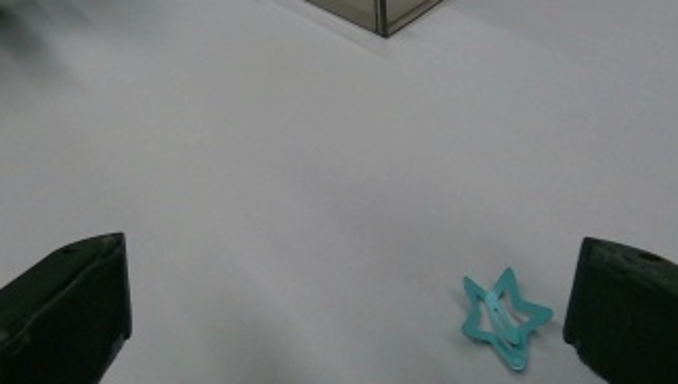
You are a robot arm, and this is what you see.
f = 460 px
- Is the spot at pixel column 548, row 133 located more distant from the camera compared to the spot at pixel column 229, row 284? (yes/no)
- Yes
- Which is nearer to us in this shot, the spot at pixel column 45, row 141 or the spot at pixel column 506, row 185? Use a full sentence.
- Looking at the spot at pixel column 45, row 141 and the spot at pixel column 506, row 185, what sits nearer the lens is the spot at pixel column 506, row 185.
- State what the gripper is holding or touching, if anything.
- The gripper isn't holding anything; its jaws are open.
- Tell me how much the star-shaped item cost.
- Can't tell from the photo.
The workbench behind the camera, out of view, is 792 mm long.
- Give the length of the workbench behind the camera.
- The workbench behind the camera is 792 mm long.
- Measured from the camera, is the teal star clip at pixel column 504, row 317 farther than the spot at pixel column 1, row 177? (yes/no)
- No
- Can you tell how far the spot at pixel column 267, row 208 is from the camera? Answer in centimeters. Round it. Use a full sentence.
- The z-distance from the camera to the spot at pixel column 267, row 208 is 18 centimetres.
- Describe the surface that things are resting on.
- A plain, whitish-grey flat surface.
